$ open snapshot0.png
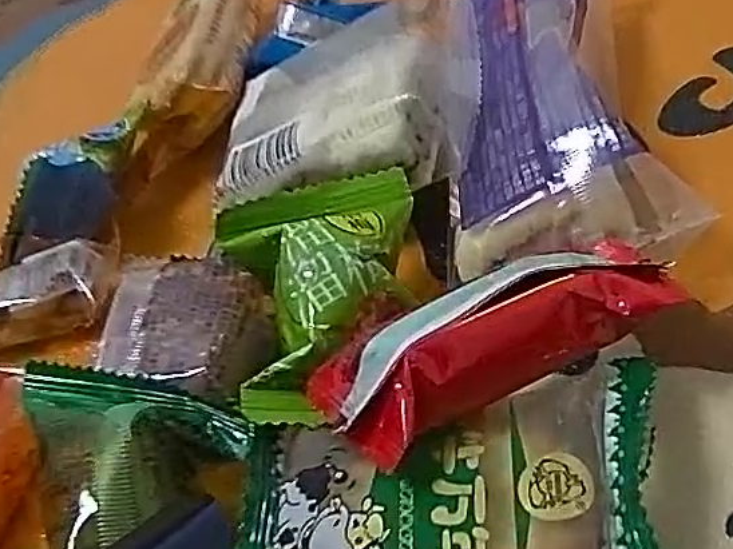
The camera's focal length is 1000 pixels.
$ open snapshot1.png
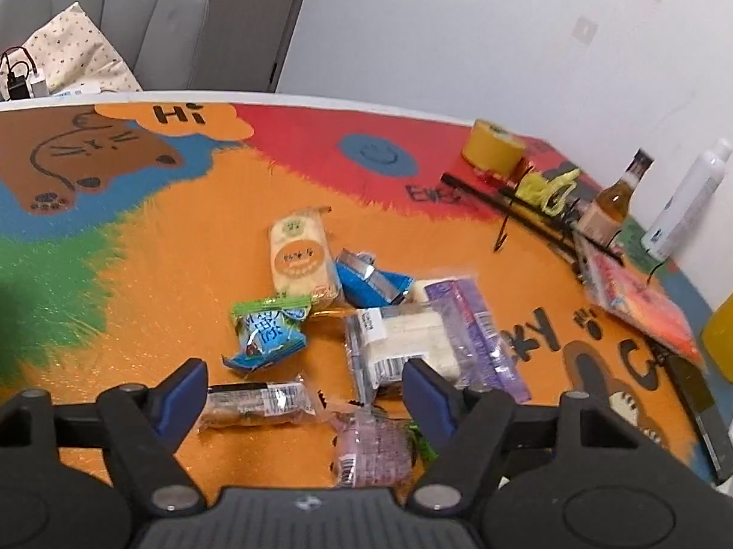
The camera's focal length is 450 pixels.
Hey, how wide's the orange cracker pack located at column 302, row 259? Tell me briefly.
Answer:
Width-wise, the orange cracker pack located at column 302, row 259 comes in at 41 mm.
